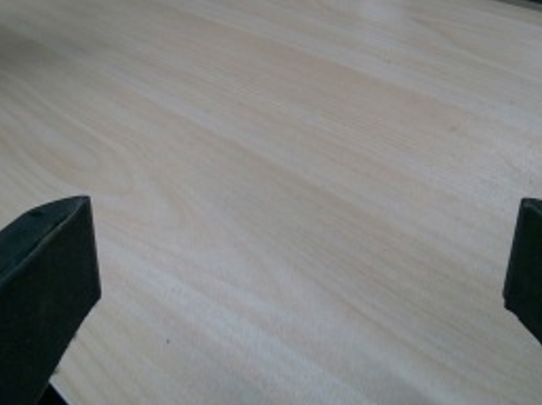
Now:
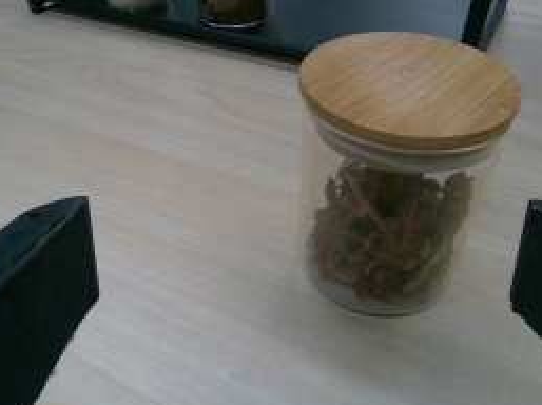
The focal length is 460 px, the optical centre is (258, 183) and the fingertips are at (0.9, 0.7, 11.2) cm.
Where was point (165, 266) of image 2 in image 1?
[417, 206]
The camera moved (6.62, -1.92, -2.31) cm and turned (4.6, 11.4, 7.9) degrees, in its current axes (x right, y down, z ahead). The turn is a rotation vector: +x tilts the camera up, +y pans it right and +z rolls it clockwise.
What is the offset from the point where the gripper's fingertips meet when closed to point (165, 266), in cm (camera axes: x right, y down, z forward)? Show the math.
In image 1: (417, 206)
Lens distortion: small
Corrected for the turn = (417, 206) rotated by (-4.6, -11.4, -7.9) degrees = (325, 226)
Parallax in x = 325 − 165 = 160 px
Pixels from centre = 325 − 258 = 67 px
Depth = (focal length × move right − pixels from centre × move ahead) ÷ parallax = (460 × 6.62 − 67 × (-2.31)) ÷ 160 = (3045.2 − (-154.77)) ÷ 160 = 3199.97 ÷ 160 = 20.0 cm
Right of the camera = (x − centre x) × depth ÷ focal length = (165 − 258) × 20.0 ÷ 460 = -4.0 cm
Down from the camera = (y − centre y) × depth ÷ focal length = (266 − 183) × 20.0 ÷ 460 = 3.6 cm
From the fingertips = (right, down, depth) − fingertips = (-4.0, 3.6, 20.0) − (0.9, 0.7, 11.2) = (-4.9, 2.9, 8.8) cm
Would closing now pinch that exact spot? no
